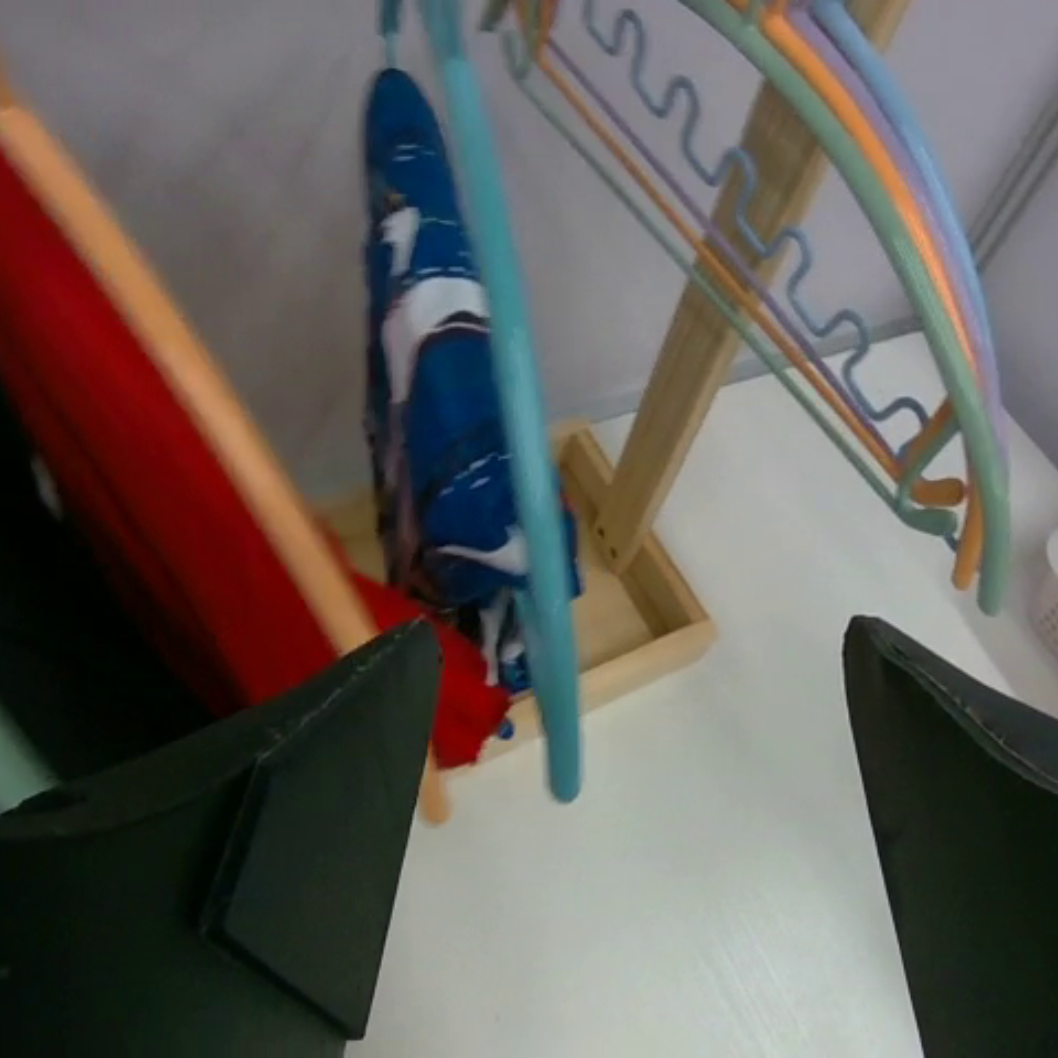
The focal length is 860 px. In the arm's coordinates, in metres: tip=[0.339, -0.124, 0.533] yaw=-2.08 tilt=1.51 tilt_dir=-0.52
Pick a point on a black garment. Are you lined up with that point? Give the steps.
Black garment: pixel (12, 585)
Spot straight below the gripper: (500, 1020)
Offset right in the image ~ -0.182 m
Offset up in the image ~ 0.072 m
Image right, in the arm's axes = (cos(yaw), sin(yaw)) = (cos(-2.08), sin(-2.08)) = (-0.487, -0.873)
Image up, in the arm's axes = (-sin(yaw), cos(yaw)) = (0.873, -0.487)
Move = offset right * image right + offset up * image up = -0.182 * (-0.487, -0.873) + 0.072 * (0.873, -0.487) = (0.151, 0.124) m
Goal = tip + move = (0.339, -0.124) + (0.151, 0.124) = (0.490, 0.000) m
Distance to move = sqrt(0.151**2 + 0.124**2) = 0.195 m
Lined up (within 0.02 m)? 0.195 >= 0.02, so no
